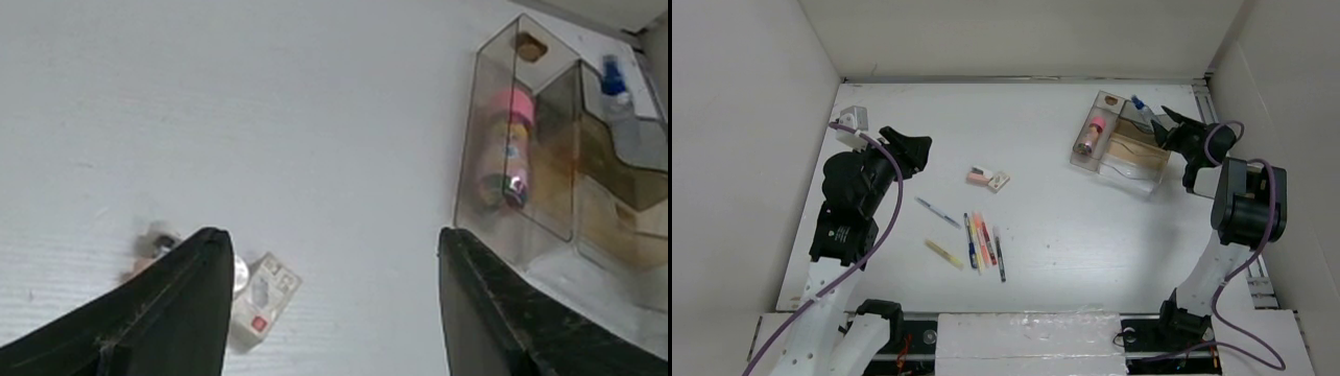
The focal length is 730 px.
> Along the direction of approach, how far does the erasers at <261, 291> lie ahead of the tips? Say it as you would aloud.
fifteen centimetres
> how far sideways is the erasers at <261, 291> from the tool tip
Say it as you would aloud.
six centimetres to the left
